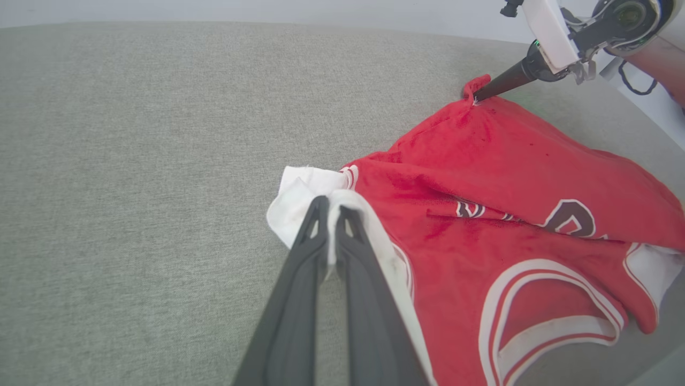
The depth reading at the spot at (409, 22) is 0.610 meters.
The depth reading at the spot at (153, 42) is 0.292 meters.
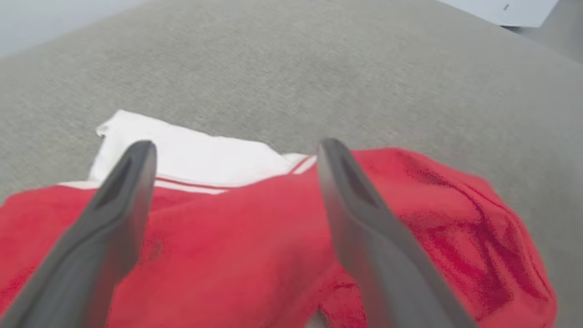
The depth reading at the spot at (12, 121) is 0.261 meters.
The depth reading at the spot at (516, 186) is 0.308 meters.
